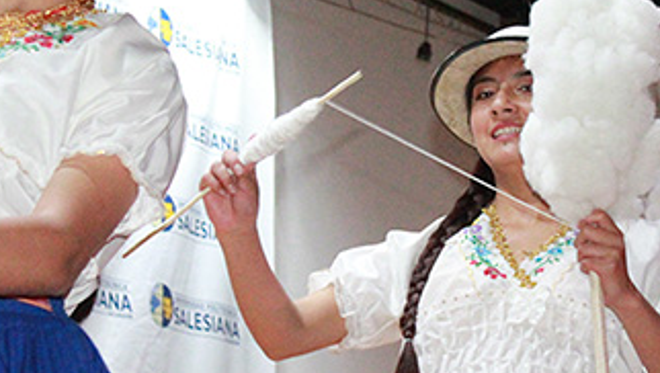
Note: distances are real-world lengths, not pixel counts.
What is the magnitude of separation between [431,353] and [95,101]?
98cm

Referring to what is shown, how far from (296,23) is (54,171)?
3.64 meters

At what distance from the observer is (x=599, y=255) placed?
2.31 meters

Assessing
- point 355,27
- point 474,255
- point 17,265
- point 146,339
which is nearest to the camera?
point 17,265

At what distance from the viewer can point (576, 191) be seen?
7.42 ft

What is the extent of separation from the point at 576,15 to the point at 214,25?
2.40m

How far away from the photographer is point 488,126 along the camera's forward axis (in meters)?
2.75

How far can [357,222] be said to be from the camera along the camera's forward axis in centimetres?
541

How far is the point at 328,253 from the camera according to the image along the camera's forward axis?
5256mm

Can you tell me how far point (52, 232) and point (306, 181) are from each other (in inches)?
141

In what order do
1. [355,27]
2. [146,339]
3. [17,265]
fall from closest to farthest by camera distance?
1. [17,265]
2. [146,339]
3. [355,27]

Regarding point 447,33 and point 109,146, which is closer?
point 109,146

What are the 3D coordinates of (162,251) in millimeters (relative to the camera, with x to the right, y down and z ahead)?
(-463, 179, 4216)

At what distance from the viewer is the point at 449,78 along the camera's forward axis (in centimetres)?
291

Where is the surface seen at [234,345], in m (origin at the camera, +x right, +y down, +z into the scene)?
(-0.28, 0.46, 4.45)

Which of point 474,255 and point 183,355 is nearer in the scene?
point 474,255

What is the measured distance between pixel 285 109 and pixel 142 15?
3.15ft

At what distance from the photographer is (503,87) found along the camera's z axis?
9.11 ft

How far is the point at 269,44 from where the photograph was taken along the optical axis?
4801 millimetres

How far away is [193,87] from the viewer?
14.6 feet

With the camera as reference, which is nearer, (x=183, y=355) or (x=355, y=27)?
(x=183, y=355)

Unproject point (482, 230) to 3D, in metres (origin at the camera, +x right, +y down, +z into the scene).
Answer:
(0.27, 0.08, 2.71)

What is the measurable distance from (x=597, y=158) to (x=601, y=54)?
0.52 ft
